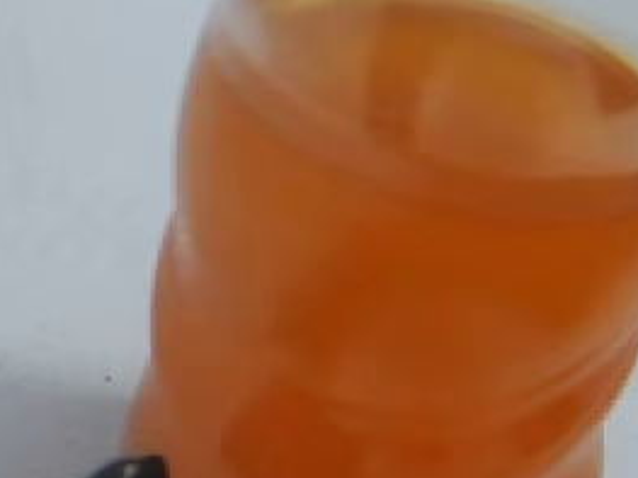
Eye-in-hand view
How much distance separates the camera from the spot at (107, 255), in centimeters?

The camera is 24.3 cm from the spot at (107, 255).

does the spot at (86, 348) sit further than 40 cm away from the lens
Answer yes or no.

No.

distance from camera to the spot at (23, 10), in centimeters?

The depth is 30.7 cm.

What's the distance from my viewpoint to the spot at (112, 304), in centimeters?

23.1 cm from the camera.

